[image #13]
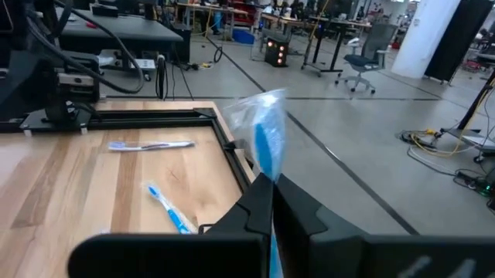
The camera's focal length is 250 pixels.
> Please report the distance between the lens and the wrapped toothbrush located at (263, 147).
0.09 m
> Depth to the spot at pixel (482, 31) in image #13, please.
5.27 m
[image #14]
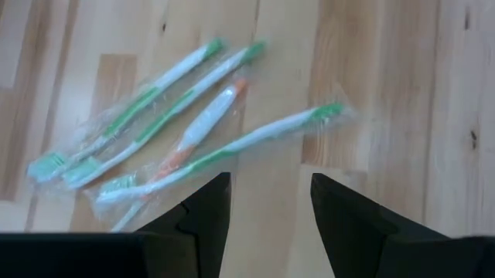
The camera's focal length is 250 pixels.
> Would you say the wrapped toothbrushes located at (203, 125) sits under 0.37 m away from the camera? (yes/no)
yes
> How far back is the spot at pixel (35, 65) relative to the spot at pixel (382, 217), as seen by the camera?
0.16 m
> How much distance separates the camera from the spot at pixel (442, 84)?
0.16 m
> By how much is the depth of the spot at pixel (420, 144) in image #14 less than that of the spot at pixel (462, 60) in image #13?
4.97 m
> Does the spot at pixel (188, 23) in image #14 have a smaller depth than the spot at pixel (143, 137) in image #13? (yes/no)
yes
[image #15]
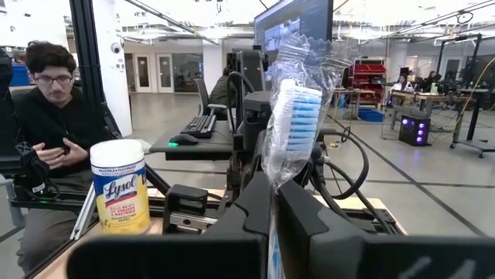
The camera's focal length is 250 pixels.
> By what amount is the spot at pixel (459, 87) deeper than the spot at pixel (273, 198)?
3.93 m
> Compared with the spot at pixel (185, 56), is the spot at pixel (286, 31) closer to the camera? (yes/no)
yes
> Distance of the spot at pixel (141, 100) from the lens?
5.31 m
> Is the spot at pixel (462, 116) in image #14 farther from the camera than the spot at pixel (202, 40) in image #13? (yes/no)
no
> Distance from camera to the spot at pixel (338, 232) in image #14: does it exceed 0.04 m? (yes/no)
yes
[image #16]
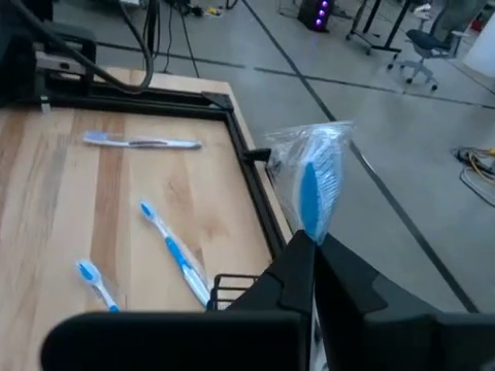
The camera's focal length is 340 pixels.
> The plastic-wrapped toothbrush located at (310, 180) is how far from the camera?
0.10 m
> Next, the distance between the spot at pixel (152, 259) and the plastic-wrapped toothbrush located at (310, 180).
0.37 m
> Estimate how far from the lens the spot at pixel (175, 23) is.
3.42 m
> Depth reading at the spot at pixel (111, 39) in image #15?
3.58 m
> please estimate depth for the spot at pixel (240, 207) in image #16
0.53 m
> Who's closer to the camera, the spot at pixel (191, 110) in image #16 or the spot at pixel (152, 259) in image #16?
the spot at pixel (152, 259) in image #16
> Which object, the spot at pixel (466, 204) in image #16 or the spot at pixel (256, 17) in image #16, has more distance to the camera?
the spot at pixel (256, 17) in image #16
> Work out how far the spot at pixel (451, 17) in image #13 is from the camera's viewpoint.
4.98 m
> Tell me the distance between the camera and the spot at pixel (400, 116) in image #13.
3.48 m
